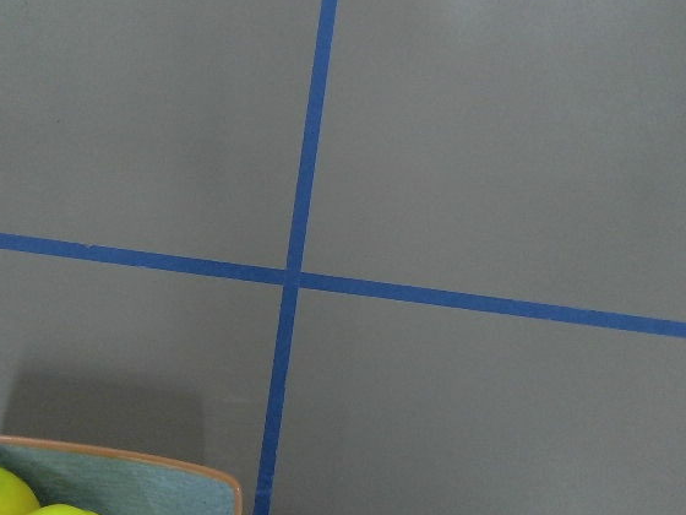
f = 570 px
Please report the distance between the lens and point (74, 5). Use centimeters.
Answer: roughly 36.9 cm
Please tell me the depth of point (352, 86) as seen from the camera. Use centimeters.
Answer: roughly 37.4 cm
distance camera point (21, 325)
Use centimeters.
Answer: roughly 36.4 cm
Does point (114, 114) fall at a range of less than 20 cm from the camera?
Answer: nope
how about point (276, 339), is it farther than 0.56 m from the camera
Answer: nope
